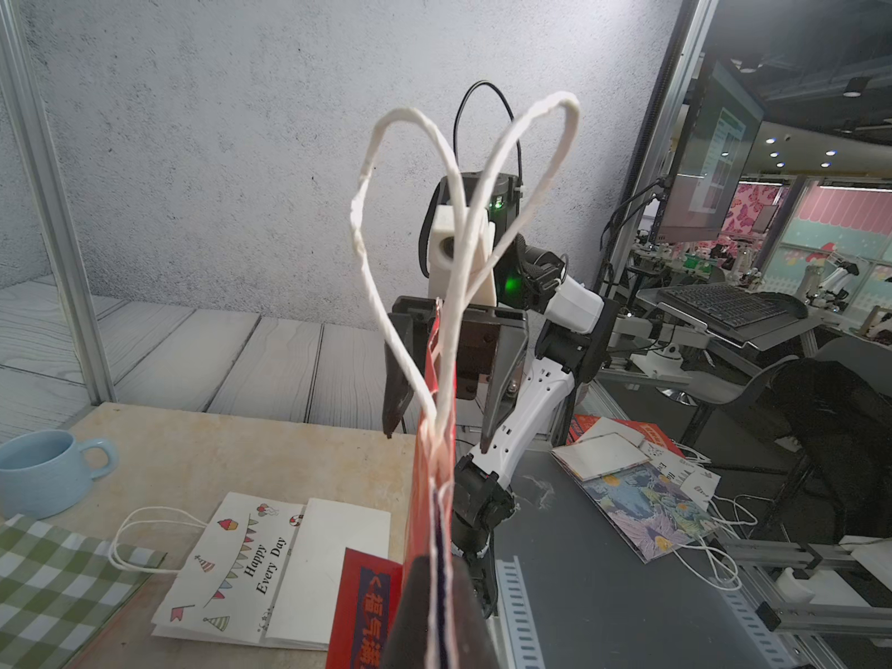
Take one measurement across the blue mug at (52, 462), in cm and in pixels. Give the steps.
Actual size ≈ 11.4 cm
Opposite edges: (42, 430), (67, 508)
Size in pixels = √((67 − 42)² + (508 − 430)²) = 82 px
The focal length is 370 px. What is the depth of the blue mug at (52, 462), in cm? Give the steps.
Depth = focal length × actual size ÷ size in pixels = 370 × 11.4 ÷ 82 = 51.4 cm
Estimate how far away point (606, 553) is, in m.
0.634
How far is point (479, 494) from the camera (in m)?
0.533
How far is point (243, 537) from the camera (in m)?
0.553
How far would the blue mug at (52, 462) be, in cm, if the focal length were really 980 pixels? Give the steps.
Depth = focal length × actual size ÷ size in pixels = 980 × 11.4 ÷ 82 = 136.2 cm
